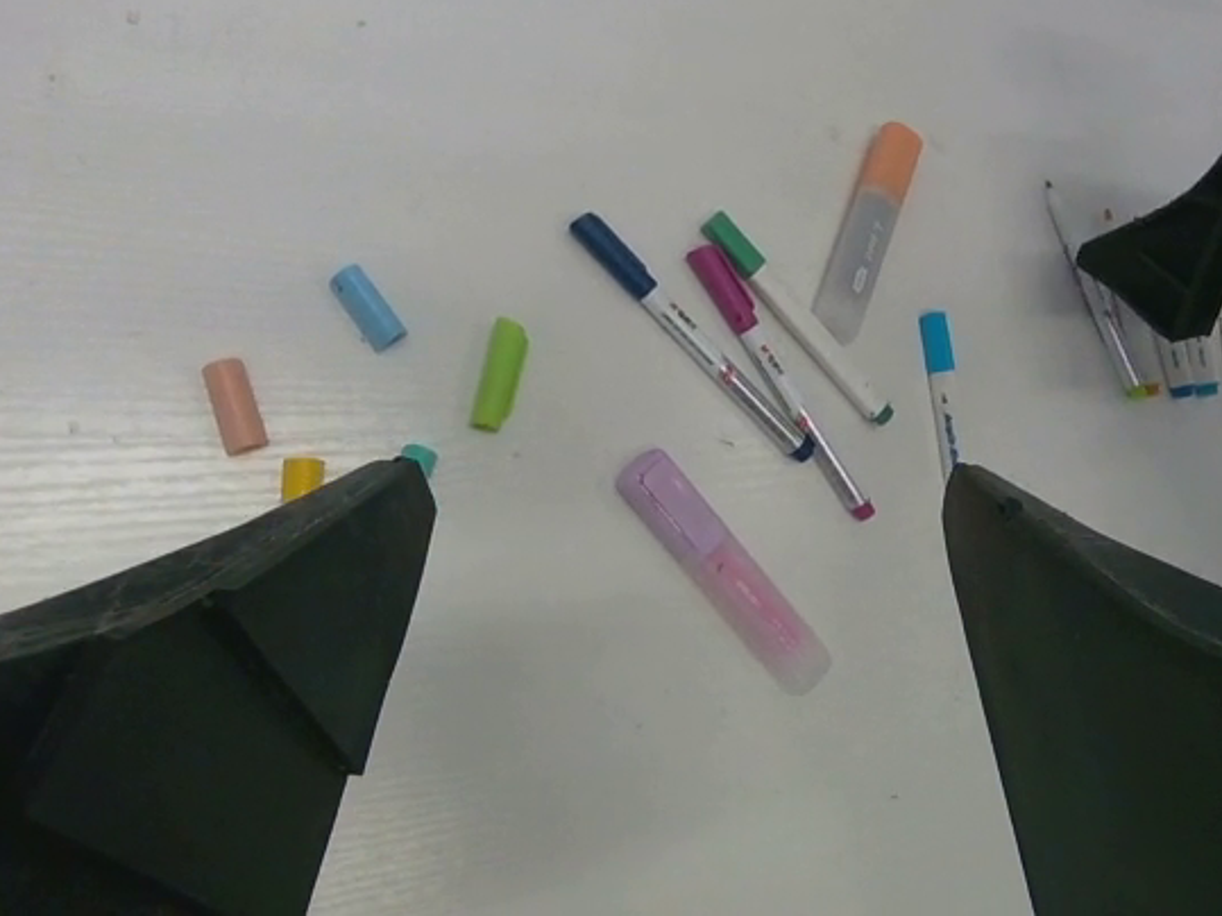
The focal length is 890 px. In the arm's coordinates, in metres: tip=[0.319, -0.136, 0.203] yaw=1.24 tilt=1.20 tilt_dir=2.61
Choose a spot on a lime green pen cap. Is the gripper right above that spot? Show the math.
Lime green pen cap: pixel (497, 393)
Going straight down, the gripper lands at: (453, 545)
Offset right in the picture ≈ 0.010 m
Offset up in the picture ≈ 0.055 m
Picture right, in the arm's axes = (cos(yaw), sin(yaw)) = (cos(1.24), sin(1.24)) = (0.325, 0.946)
Picture up, in the arm's axes = (-sin(yaw), cos(yaw)) = (-0.946, 0.325)
Move = offset right × picture right + offset up × picture up = 0.010 × (0.325, 0.946) + 0.055 × (-0.946, 0.325) = (-0.049, 0.027) m
Goal = tip + move = (0.319, -0.136) + (-0.049, 0.027) = (0.270, -0.109) m
Distance to move = √((-0.049)² + 0.027²) = 0.056 m
Lined up (within 0.02 m)? 0.056 ≥ 0.02, so no
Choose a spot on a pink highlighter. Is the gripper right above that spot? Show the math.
Pink highlighter: pixel (651, 484)
Going straight down, the gripper lands at: (453, 545)
Offset right in the picture ≈ 0.069 m
Offset up in the picture ≈ 0.026 m
Picture right, in the arm's axes = (cos(yaw), sin(yaw)) = (cos(1.24), sin(1.24)) = (0.325, 0.946)
Picture up, in the arm's axes = (-sin(yaw), cos(yaw)) = (-0.946, 0.325)
Move = offset right × picture right + offset up × picture up = 0.069 × (0.325, 0.946) + 0.026 × (-0.946, 0.325) = (-0.002, 0.074) m
Goal = tip + move = (0.319, -0.136) + (-0.002, 0.074) = (0.317, -0.062) m
Distance to move = √((-0.002)² + 0.074²) = 0.074 m
Lined up (within 0.02 m)? 0.074 ≥ 0.02, so no
